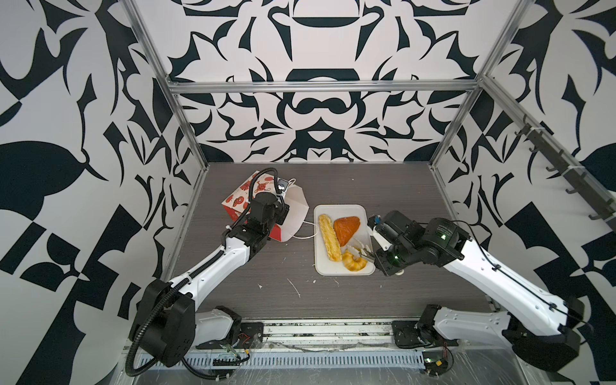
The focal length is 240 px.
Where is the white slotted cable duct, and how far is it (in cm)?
(192, 361), 71.1 cm
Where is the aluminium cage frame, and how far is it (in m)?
(176, 88), 0.947 m
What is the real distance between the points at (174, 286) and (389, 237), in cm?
43.4
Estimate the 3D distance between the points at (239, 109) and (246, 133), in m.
0.124
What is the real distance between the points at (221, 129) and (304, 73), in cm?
45.7
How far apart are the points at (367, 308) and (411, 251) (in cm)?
41.8
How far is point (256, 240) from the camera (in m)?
0.608
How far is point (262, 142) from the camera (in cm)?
117.7
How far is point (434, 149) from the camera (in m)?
1.220
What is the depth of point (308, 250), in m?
0.921
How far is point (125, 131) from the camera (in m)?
0.754
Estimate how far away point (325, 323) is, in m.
0.784
